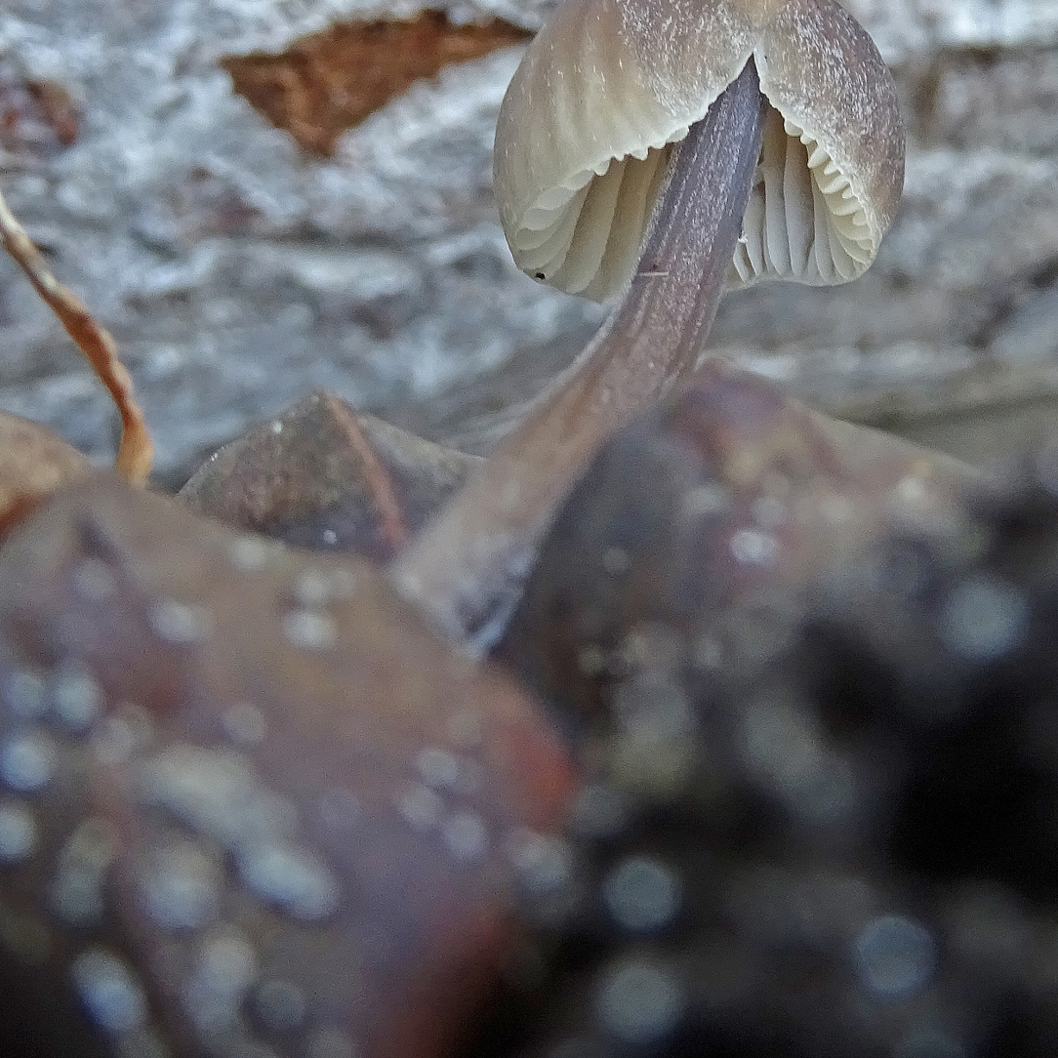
The width of the mushroom stem at (598,378) is 0.3cm.
The picture puts the dry leaf fragment at (328,480) at a depth of 7.1cm.
Physically, the mushroom stem at (598,378) is about 2.7cm in length.
The estimated depth of the mushroom at (663,210) from the camera is 8.2cm.
